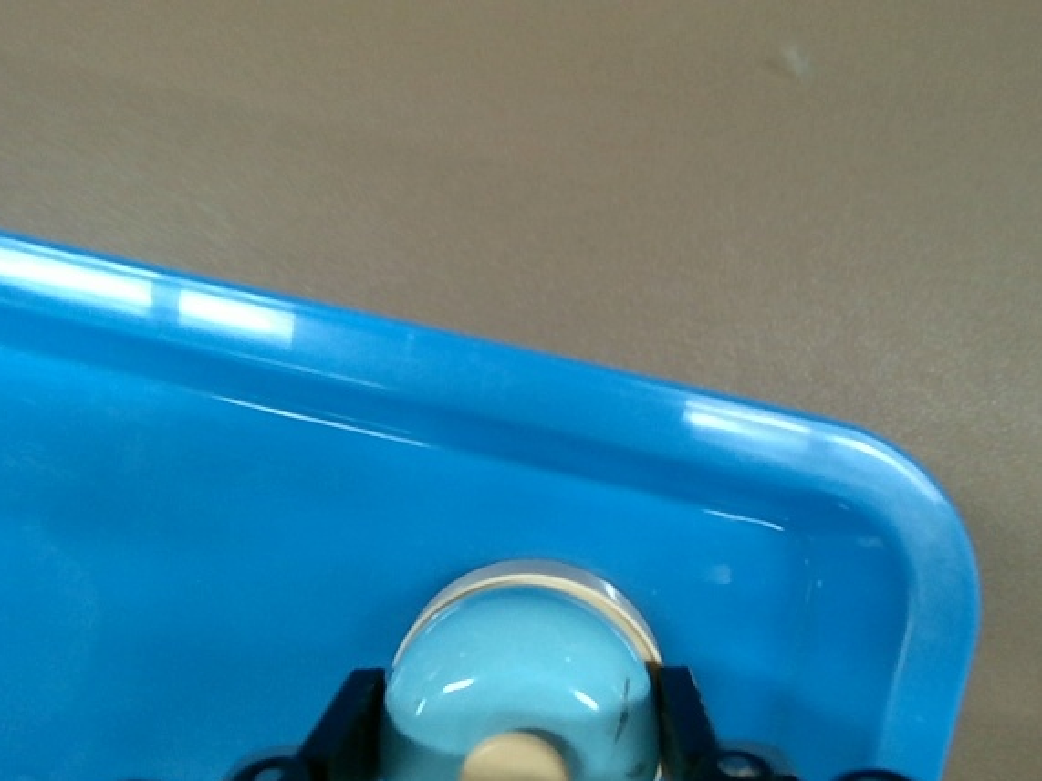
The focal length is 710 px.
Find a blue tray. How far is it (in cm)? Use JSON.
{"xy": [197, 495], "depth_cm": 16.5}
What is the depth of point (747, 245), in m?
0.16
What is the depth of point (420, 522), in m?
0.16
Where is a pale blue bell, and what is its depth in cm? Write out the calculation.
Pixel: (524, 668)
Opposite edges: (384, 718), (657, 718)
Size in the image = 657 - 384 = 273 px
True size ≈ 5.3 cm
Distance from the camera = focal length · true size / size in the image = 710 · 5.3 / 273 = 13.8 cm
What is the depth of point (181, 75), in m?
0.17
